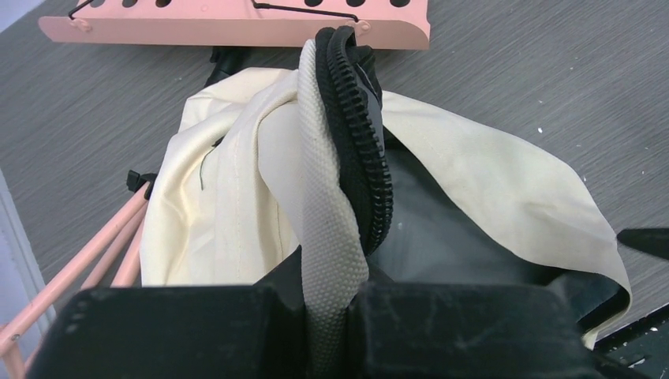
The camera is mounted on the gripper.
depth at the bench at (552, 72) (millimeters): 343
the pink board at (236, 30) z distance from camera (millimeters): 316
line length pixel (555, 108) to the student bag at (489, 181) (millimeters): 137
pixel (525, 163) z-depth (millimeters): 283
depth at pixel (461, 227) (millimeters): 332
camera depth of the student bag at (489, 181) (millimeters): 274
